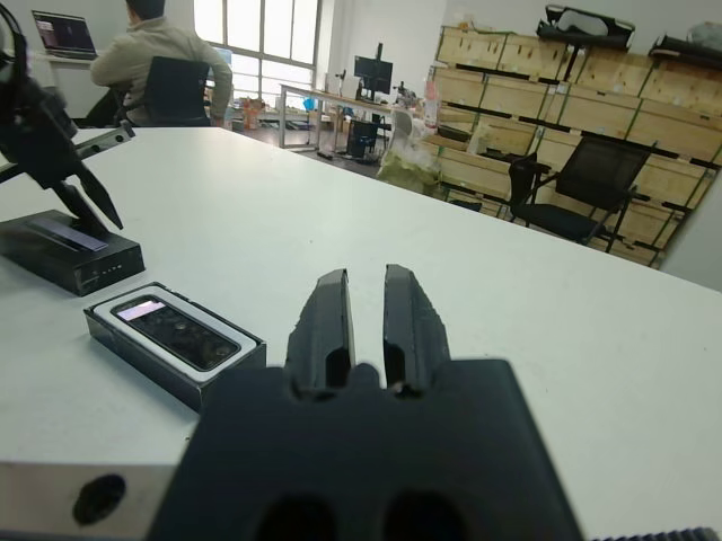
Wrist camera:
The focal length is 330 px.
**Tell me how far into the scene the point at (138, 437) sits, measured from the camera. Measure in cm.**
16.8 centimeters

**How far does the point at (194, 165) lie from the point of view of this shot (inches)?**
22.5 inches

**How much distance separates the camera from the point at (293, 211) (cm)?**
47.8 centimeters

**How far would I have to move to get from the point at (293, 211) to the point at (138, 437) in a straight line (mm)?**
362 millimeters

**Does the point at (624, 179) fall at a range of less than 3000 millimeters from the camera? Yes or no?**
yes

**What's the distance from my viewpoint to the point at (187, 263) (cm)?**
31.5 centimeters

